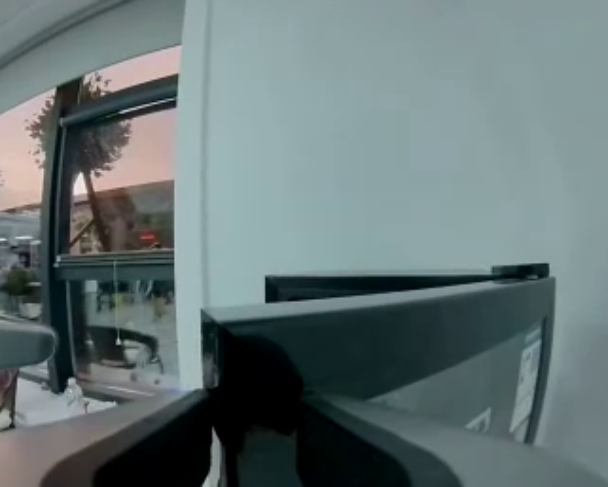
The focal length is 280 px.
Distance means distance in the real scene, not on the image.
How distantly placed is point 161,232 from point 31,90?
1.321m

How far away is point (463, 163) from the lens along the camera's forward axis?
77.4cm

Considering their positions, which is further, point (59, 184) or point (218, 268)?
point (59, 184)

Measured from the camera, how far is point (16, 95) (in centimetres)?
114.5

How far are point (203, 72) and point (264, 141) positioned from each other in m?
0.355

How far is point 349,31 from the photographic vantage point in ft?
2.723

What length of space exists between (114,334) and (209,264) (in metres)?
0.811

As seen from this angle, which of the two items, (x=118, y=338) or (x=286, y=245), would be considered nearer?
(x=286, y=245)

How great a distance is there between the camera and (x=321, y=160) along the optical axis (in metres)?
0.815

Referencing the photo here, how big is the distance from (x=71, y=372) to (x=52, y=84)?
5.329 feet

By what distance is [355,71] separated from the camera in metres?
0.821

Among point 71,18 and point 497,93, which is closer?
point 497,93

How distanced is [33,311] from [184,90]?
1505mm

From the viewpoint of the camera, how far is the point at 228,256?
2.715 ft

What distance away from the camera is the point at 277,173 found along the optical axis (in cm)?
82.7

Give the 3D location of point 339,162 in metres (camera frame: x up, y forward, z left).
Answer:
(0.232, 0.809, -0.105)

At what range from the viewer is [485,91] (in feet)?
2.541

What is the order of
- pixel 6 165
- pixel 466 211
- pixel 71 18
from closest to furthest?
pixel 466 211
pixel 71 18
pixel 6 165

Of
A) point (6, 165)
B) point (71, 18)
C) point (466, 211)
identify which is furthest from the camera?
point (6, 165)

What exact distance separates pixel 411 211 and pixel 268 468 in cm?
77.1

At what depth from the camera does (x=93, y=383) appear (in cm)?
113.6

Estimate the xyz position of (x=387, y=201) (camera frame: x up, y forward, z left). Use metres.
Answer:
(0.115, 0.790, -0.232)

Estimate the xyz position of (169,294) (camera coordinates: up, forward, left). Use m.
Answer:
(-0.221, 1.132, 0.577)
